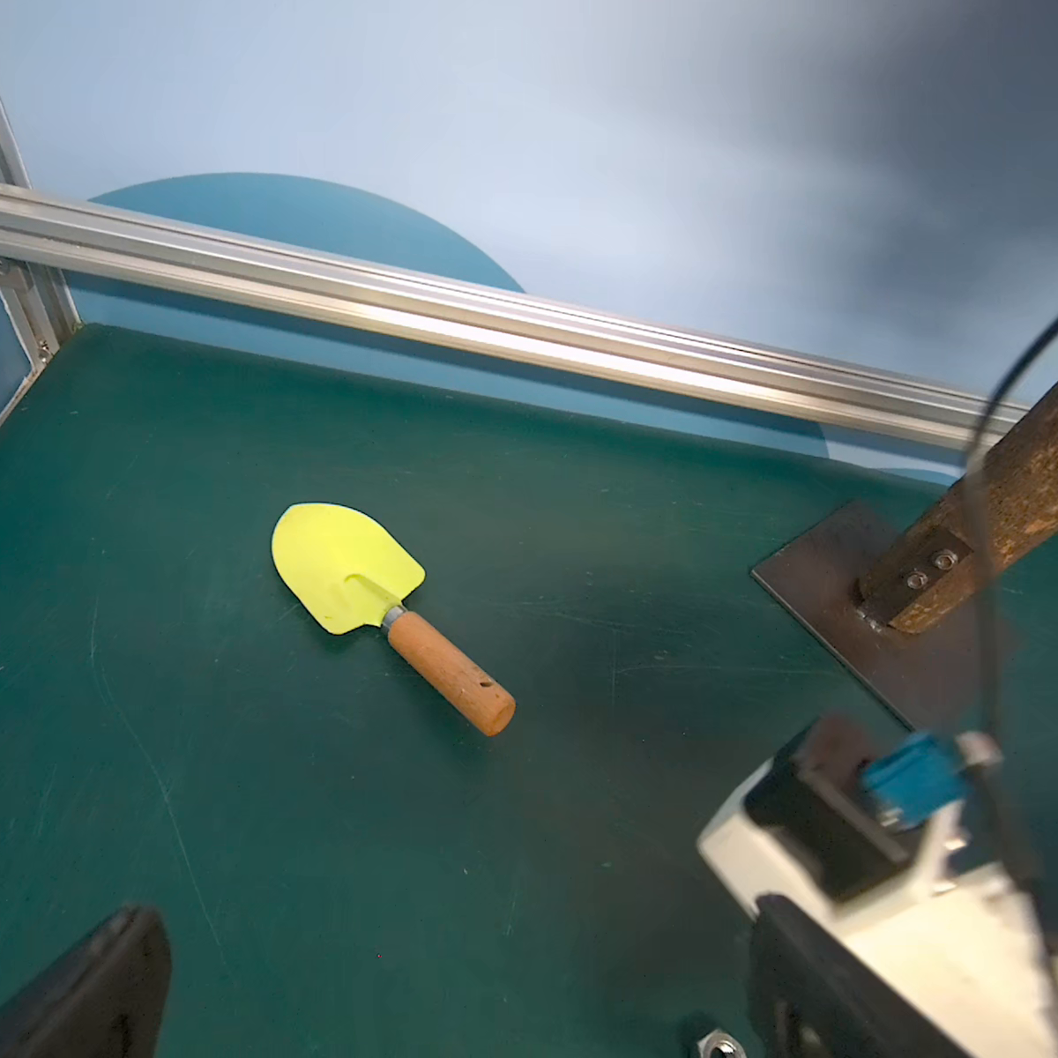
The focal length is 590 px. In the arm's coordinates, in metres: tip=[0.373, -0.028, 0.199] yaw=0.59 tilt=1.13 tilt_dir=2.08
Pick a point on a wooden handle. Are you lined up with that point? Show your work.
Wooden handle: at (434, 655)
Going straight down, the gripper lands at: (381, 999)
Error right in the picture: about 0.016 m
Error up in the picture: about 0.136 m
Picture right, in the arm's axes = (cos(yaw), sin(yaw)) = (cos(0.59), sin(0.59)) = (0.831, 0.556)
Picture up, in the arm's axes = (-sin(yaw), cos(yaw)) = (-0.556, 0.831)
Move = error right * picture right + error up * picture up = 0.016 * (0.831, 0.556) + 0.136 * (-0.556, 0.831) = (-0.062, 0.122) m
Goal = tip + move = (0.373, -0.028) + (-0.062, 0.122) = (0.311, 0.094) m
Distance to move = sqrt((-0.062)^2 + 0.122^2) = 0.137 m
Lined up (within 0.02 m)? 0.137 >= 0.02, so no
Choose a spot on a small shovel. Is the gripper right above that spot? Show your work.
Small shovel: at (352, 575)
Going straight down, the gripper lands at: (381, 999)
Error right in the picture: about -0.033 m
Error up in the picture: about 0.194 m
Picture right, in the arm's axes = (cos(yaw), sin(yaw)) = (cos(0.59), sin(0.59)) = (0.831, 0.556)
Picture up, in the arm's axes = (-sin(yaw), cos(yaw)) = (-0.556, 0.831)
Move = error right * picture right + error up * picture up = -0.033 * (0.831, 0.556) + 0.194 * (-0.556, 0.831) = (-0.135, 0.143) m
Goal = tip + move = (0.373, -0.028) + (-0.135, 0.143) = (0.238, 0.115) m
Distance to move = sqrt((-0.135)^2 + 0.143^2) = 0.197 m
Lined up (within 0.02 m)? 0.197 >= 0.02, so no
